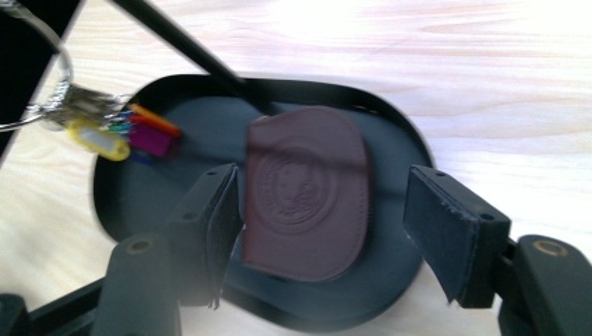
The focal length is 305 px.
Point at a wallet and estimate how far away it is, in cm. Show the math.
Pixel: (307, 190)
Edge pixels: (303, 280), (310, 107)
Span in the image = sqrt((310 - 303)^2 + (280 - 107)^2) = 173 px
Physical span: about 10.8 cm
Distance = focal length * physical span / span in the image = 305 * 10.8 / 173 = 19.0 cm
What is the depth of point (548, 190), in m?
0.16
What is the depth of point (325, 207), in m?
0.18
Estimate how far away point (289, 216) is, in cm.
19.0
